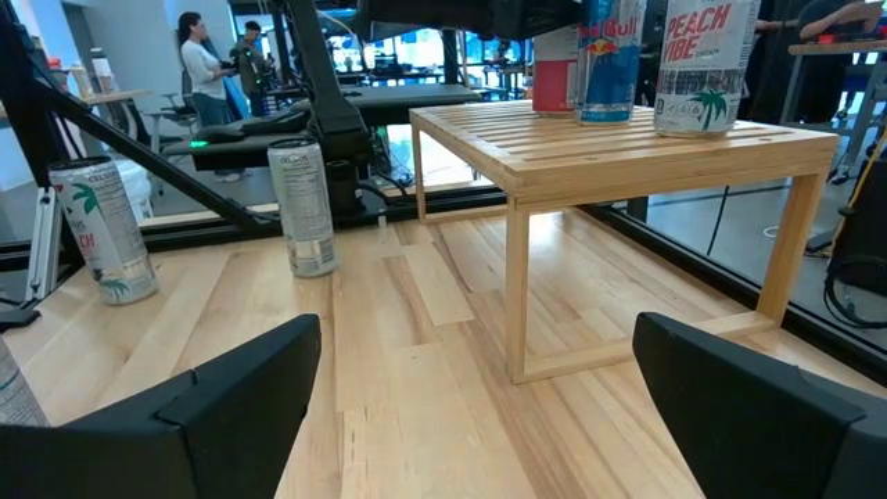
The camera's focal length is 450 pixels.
Give me the in-plane correction for aiming the gripper at the tall white can seen at x=710, y=25. Measure in cm. Leave out the unit. Positive means right and up. Answer: 17.3, 9.4
On which side, left or right, of the fingers is the red-and-white can seen at x=556, y=46? Answer: right
can u tell if the slim silver can seen at x=294, y=154 is left or right of gripper Answer: left
